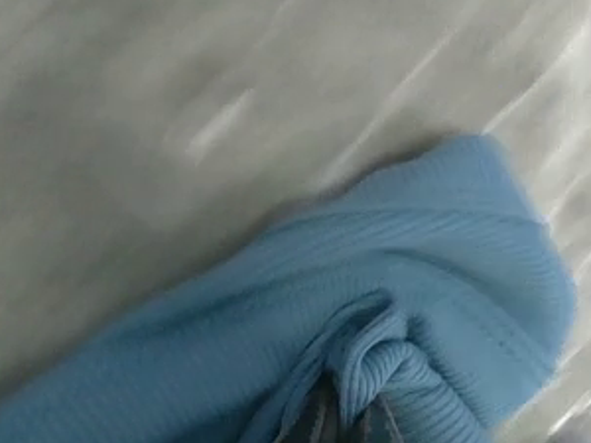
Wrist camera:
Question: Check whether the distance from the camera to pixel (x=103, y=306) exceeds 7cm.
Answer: yep

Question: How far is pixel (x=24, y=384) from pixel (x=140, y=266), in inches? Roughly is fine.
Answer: 1in

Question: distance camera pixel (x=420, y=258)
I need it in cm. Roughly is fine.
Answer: 16cm

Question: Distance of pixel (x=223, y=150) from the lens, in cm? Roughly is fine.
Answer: 13cm

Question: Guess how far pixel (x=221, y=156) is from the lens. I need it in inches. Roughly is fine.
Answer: 5in

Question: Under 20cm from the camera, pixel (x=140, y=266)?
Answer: yep

